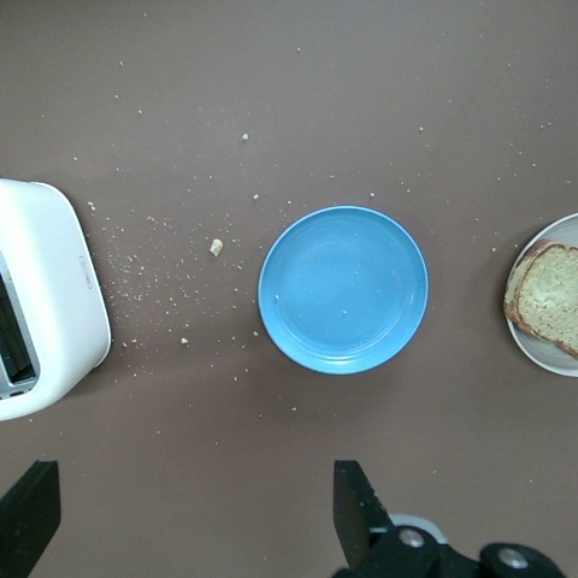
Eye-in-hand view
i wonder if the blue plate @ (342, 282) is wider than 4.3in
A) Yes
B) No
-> A) Yes
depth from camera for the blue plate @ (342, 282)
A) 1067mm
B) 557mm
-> B) 557mm
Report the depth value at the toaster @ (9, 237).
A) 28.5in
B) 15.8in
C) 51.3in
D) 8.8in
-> B) 15.8in
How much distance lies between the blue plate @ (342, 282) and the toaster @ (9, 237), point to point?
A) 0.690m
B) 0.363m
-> B) 0.363m
